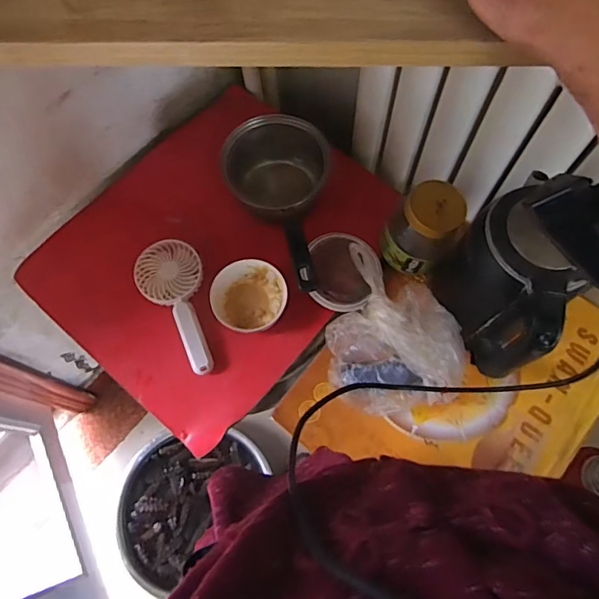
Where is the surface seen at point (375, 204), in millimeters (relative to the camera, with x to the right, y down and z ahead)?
(133, -167, 813)

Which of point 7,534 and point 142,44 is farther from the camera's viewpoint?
point 7,534

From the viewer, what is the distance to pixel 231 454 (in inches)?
47.14

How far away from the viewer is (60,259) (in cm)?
76.1

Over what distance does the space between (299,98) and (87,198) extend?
1.548 ft

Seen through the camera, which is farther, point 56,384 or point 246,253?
point 56,384

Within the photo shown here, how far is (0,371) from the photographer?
966 millimetres

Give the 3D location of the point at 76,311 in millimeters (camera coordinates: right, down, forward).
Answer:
(-344, 17, 733)

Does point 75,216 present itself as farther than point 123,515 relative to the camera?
No

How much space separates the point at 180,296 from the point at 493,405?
496 millimetres

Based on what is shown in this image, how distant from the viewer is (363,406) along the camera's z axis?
688 millimetres

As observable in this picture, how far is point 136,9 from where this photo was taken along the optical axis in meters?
0.261

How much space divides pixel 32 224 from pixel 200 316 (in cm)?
34.7

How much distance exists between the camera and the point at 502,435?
27.19 inches

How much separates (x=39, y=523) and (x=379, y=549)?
1.408 meters

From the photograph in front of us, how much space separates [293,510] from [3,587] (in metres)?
1.414

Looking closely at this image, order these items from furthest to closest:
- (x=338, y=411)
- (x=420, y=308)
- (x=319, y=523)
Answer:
(x=338, y=411), (x=420, y=308), (x=319, y=523)

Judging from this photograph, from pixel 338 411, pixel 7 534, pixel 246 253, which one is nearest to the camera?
pixel 338 411

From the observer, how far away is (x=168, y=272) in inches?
28.76

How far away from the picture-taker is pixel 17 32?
0.250 meters

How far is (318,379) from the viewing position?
712 mm

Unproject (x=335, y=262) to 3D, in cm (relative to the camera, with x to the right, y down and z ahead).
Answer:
(5.7, -6.0, 74.4)

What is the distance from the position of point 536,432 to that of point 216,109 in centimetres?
78.2
